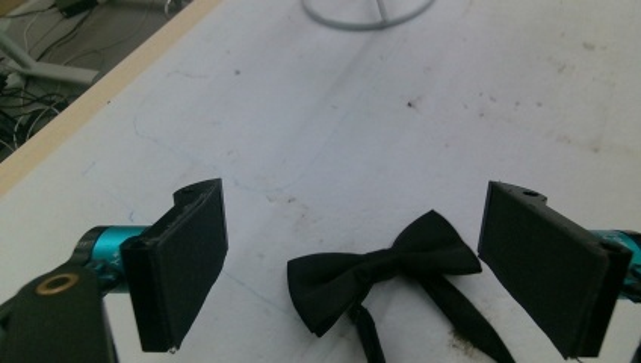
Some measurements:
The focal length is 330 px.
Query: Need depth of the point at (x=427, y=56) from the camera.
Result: 268mm.
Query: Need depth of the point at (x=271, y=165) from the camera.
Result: 233mm.
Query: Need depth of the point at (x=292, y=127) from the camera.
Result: 249mm.
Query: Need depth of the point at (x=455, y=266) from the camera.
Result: 165mm.
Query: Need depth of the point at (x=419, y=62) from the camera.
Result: 265mm.
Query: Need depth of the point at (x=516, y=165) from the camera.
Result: 207mm.
